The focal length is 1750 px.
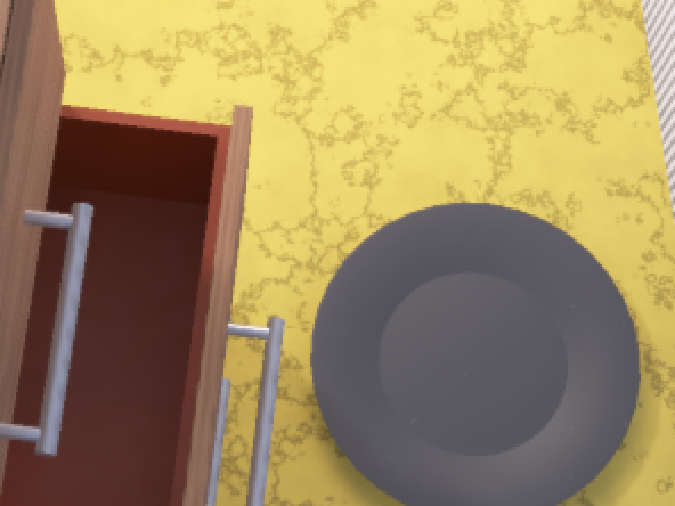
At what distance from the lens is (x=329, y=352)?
1351 mm

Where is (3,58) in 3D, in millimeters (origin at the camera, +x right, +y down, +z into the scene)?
(-168, -98, 881)

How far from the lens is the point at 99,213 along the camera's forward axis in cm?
120.0

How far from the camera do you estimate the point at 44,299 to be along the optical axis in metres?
1.18

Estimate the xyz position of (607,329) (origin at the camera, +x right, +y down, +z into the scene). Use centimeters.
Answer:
(21.2, 6.0, 137.7)

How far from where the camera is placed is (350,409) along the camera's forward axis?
4.396ft

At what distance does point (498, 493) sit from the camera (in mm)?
1329

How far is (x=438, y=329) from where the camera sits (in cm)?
137.5

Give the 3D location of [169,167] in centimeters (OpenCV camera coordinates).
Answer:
(-11.0, -5.6, 114.8)

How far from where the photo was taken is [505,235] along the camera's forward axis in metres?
1.40

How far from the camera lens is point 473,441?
134.9cm

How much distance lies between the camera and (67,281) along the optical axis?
0.92 m
